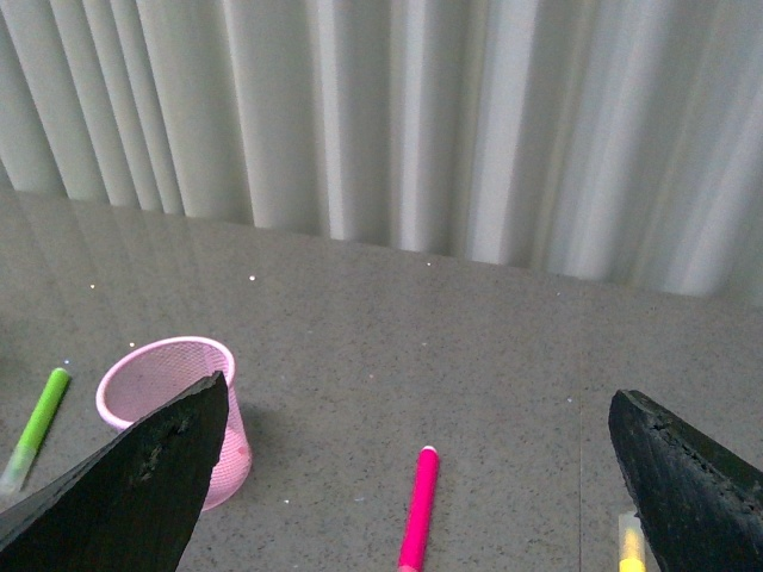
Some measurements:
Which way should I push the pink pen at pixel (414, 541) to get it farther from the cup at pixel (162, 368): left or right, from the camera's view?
right
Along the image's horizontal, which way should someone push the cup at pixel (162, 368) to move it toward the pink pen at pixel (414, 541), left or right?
right
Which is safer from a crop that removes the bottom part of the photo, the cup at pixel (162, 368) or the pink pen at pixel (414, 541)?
the cup
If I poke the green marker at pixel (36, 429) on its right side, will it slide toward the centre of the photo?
no
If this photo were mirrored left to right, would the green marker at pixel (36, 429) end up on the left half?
no
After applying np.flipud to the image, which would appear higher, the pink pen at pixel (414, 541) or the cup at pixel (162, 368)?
the pink pen
